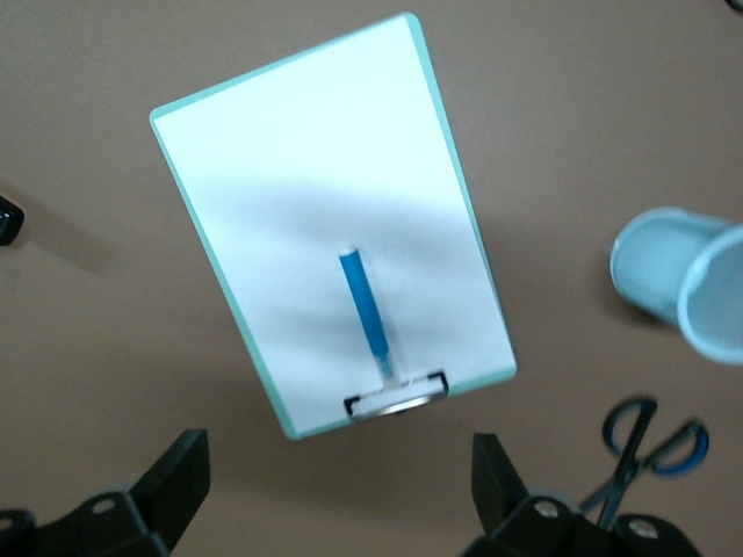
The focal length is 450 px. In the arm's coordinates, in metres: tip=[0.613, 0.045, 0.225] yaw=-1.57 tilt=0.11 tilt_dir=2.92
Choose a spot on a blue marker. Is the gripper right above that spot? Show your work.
Blue marker: at (352, 263)
Going straight down, the gripper lands at: (365, 294)
Error right in the picture ≈ -0.010 m
Error up in the picture ≈ 0.026 m
Picture right, in the arm's axes = (cos(yaw), sin(yaw)) = (cos(-1.57), sin(-1.57)) = (0.001, -1.000)
Picture up, in the arm's axes = (-sin(yaw), cos(yaw)) = (1.000, 0.001)
Move = error right · picture right + error up · picture up = -0.010 · (0.001, -1.000) + 0.026 · (1.000, 0.001) = (0.026, 0.010) m
New position = tip + move = (0.613, 0.045) + (0.026, 0.010) = (0.639, 0.055) m
Distance to move = √(0.026² + 0.010²) = 0.028 m
Lined up (within 0.02 m)? 0.028 ≥ 0.02, so no
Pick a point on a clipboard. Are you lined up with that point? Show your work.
Clipboard: at (318, 153)
Going straight down, the gripper lands at: (365, 294)
Error right in the picture ≈ -0.036 m
Error up in the picture ≈ 0.114 m
Picture right, in the arm's axes = (cos(yaw), sin(yaw)) = (cos(-1.57), sin(-1.57)) = (0.001, -1.000)
Picture up, in the arm's axes = (-sin(yaw), cos(yaw)) = (1.000, 0.001)
Move = error right · picture right + error up · picture up = -0.036 · (0.001, -1.000) + 0.114 · (1.000, 0.001) = (0.114, 0.036) m
New position = tip + move = (0.613, 0.045) + (0.114, 0.036) = (0.727, 0.081) m
Distance to move = √(0.114² + 0.036²) = 0.120 m
Lined up (within 0.02 m)? 0.120 ≥ 0.02, so no
